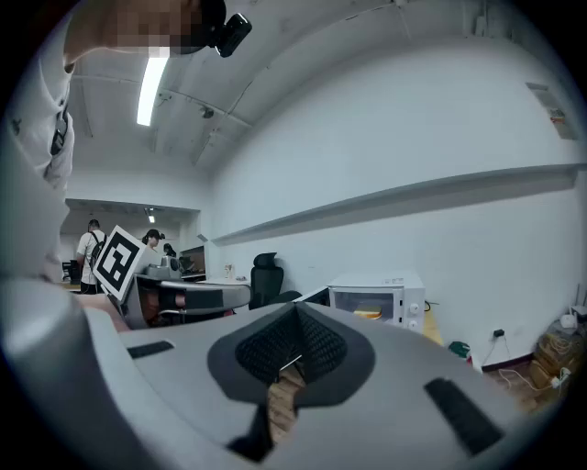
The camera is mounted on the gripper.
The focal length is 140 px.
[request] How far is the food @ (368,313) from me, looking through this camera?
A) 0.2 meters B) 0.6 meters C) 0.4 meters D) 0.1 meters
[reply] B
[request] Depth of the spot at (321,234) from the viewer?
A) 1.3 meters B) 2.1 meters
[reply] A
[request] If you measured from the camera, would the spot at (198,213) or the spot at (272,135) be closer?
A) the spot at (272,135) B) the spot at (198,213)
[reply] A
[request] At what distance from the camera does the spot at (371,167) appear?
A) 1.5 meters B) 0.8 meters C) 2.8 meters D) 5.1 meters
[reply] B
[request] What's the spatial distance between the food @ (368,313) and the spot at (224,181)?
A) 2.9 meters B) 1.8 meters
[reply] A
